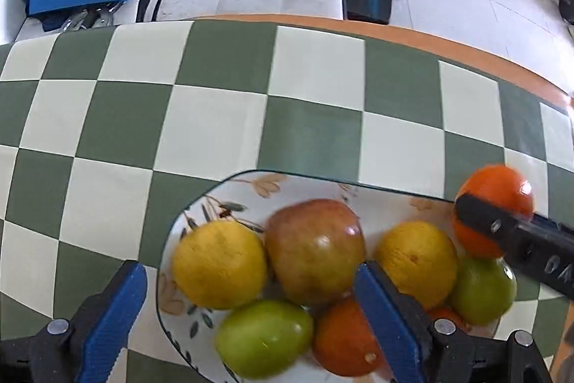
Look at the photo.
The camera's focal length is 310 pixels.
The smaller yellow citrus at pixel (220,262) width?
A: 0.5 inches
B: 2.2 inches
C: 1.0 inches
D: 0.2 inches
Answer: B
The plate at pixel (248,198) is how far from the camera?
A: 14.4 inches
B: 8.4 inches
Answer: B
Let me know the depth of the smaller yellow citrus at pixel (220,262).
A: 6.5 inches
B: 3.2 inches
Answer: A
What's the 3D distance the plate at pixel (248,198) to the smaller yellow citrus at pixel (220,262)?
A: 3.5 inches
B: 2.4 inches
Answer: B
